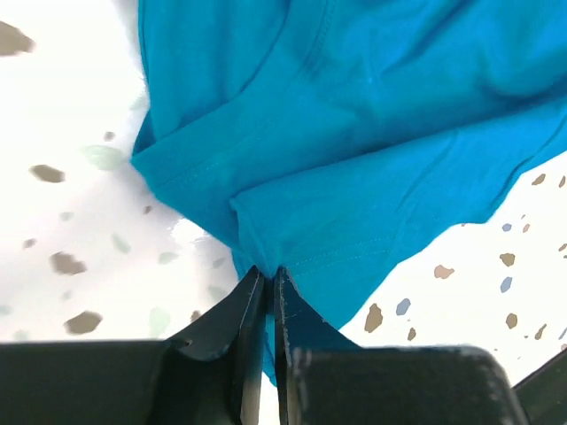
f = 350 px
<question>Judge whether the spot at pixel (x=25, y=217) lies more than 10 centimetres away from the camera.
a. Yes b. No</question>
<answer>a.</answer>
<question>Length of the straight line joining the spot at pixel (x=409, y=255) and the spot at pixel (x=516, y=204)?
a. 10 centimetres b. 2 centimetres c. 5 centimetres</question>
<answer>a.</answer>
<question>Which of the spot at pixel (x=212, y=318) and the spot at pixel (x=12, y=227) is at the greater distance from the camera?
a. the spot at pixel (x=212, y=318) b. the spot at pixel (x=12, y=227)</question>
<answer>b.</answer>
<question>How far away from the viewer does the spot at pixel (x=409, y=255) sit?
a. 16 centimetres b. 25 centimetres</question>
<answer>b.</answer>
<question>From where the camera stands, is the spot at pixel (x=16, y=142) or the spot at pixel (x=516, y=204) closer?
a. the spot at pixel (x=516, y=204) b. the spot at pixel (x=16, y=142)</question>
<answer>b.</answer>
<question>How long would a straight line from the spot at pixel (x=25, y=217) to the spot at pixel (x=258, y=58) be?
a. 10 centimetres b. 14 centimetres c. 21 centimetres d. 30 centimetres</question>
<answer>b.</answer>
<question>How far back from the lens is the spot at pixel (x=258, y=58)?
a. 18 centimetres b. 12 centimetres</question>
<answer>a.</answer>
